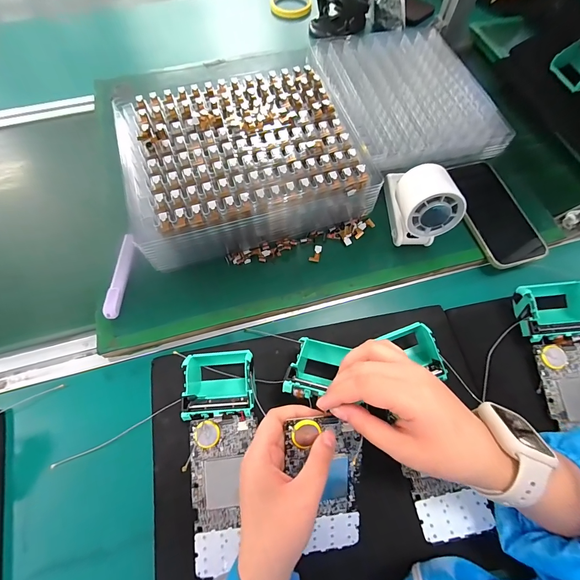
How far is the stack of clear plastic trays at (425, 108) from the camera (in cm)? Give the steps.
Endpoints: (312, 42), (514, 135)
Physical size ≈ 35.8 cm
Size in pixels = √((514 − 312)² + (135 − 42)²) = 222 px
Focal length ≈ 310 px
Distance = focal length × physical size ÷ size in pixels = 310 × 35.8 ÷ 222 = 50.0 cm
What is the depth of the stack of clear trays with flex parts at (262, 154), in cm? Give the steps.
Endpoints: (131, 234), (379, 173)
Physical size ≈ 33.4 cm
Size in pixels = √((379 − 131)² + (234 − 173)²) = 255 px
Distance = focal length × physical size ÷ size in pixels = 310 × 33.4 ÷ 255 = 40.6 cm
